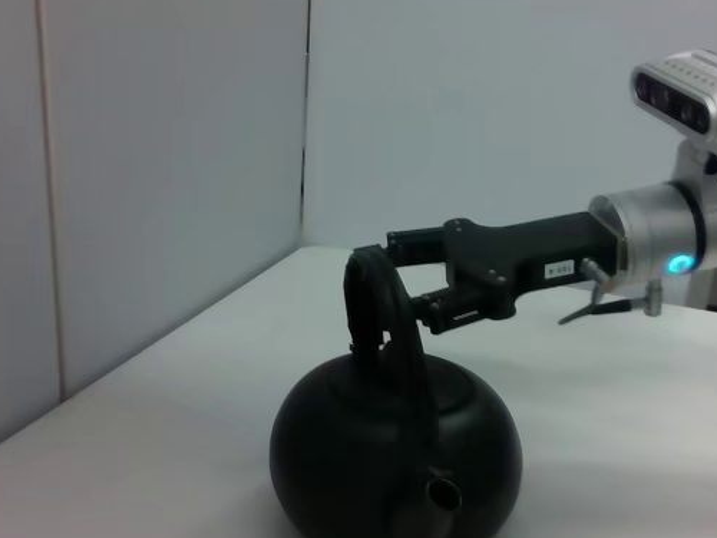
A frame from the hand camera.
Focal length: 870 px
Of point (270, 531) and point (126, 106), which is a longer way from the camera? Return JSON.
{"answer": "point (126, 106)"}
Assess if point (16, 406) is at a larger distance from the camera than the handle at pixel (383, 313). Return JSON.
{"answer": true}
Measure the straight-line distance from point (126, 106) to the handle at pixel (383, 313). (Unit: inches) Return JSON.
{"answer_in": 11.6}
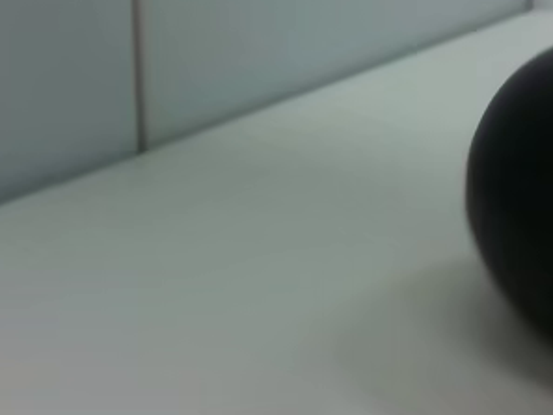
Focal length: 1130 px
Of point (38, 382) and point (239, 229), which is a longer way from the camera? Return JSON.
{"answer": "point (239, 229)"}
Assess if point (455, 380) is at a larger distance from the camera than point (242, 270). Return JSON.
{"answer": false}
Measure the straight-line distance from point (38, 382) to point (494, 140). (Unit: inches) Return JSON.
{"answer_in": 6.1}
